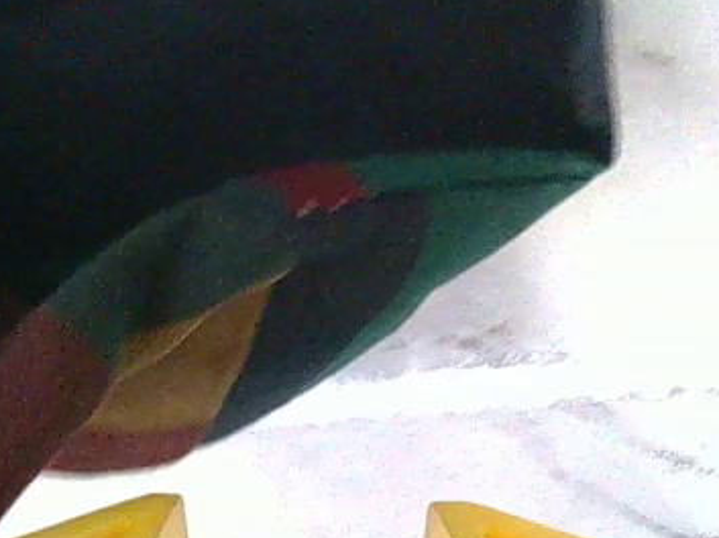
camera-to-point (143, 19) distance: 125 mm
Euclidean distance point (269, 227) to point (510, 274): 60 mm
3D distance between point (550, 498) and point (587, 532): 10 mm
